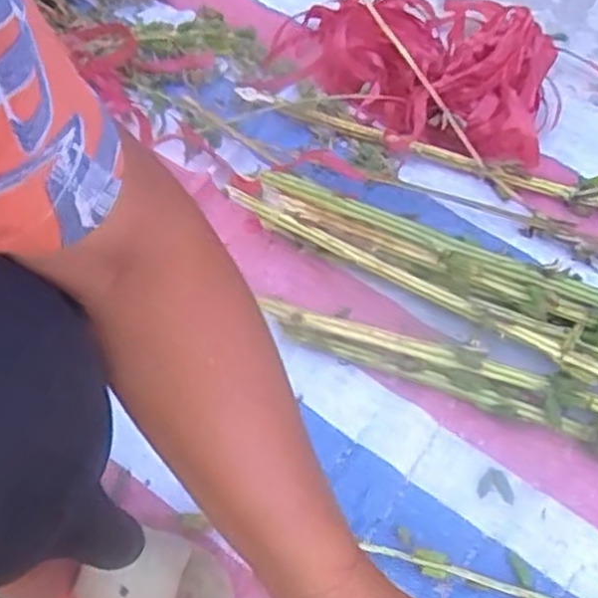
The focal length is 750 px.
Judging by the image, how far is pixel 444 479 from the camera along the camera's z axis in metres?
0.676

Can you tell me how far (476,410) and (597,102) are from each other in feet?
1.526

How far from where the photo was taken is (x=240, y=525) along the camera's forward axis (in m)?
0.352

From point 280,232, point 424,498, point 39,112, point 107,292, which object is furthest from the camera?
point 280,232

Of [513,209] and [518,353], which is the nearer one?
[518,353]

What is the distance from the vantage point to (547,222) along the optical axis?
0.793 metres

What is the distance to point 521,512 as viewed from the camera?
66.2cm

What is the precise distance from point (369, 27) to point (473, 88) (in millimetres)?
136

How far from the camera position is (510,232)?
2.652ft

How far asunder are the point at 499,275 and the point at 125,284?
46.1cm

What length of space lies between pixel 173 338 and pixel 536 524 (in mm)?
450

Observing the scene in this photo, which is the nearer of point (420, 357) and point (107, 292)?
point (107, 292)

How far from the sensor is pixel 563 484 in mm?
675

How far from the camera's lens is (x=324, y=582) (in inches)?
13.49

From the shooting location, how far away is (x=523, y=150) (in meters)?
0.832

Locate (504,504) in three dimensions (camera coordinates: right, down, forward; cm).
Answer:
(18.1, 17.9, 66.4)

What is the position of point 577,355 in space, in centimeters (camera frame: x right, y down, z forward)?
(25.2, 5.1, 67.4)

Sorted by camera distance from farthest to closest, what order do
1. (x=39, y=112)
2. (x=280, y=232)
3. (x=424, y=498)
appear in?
(x=280, y=232) > (x=424, y=498) > (x=39, y=112)

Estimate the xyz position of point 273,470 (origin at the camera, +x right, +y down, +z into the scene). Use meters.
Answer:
(-0.011, 0.076, 0.342)

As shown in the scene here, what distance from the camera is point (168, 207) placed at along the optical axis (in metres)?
0.334

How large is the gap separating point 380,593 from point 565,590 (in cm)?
34.8

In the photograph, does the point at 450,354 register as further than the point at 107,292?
Yes

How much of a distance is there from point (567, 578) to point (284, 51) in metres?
0.654
